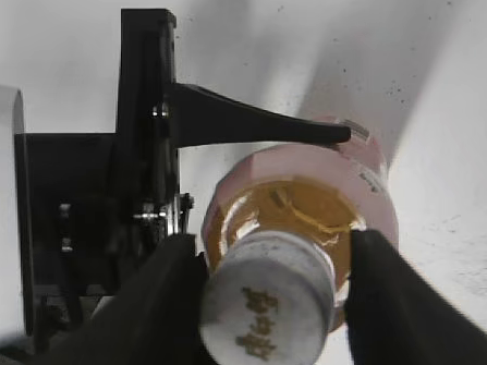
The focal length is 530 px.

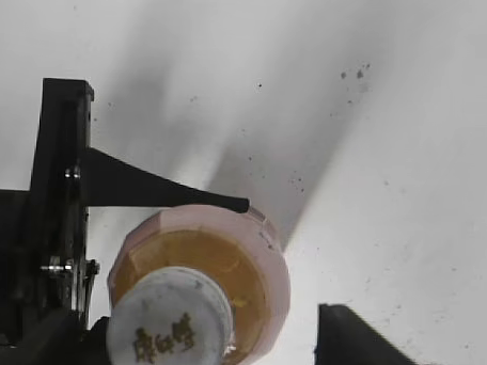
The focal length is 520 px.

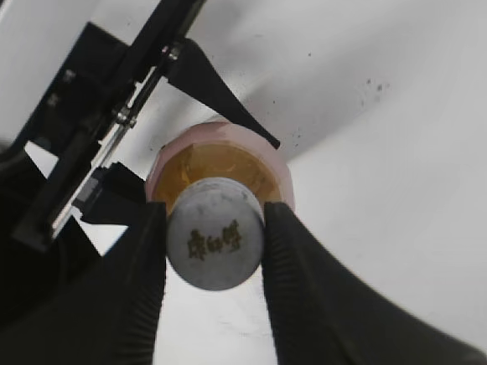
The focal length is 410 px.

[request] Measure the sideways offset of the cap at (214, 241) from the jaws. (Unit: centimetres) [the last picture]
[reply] Left 0.1 cm.
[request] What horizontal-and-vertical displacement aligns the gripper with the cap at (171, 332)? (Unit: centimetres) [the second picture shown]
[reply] Left 0.6 cm and up 0.3 cm.
